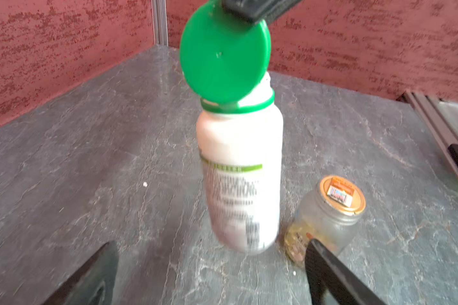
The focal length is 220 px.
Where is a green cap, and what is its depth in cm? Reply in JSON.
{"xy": [225, 47], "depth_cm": 9.0}
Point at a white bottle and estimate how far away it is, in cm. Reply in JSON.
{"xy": [237, 129], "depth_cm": 10.1}
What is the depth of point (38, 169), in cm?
30.2
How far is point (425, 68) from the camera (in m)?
0.525
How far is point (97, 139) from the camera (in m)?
0.355
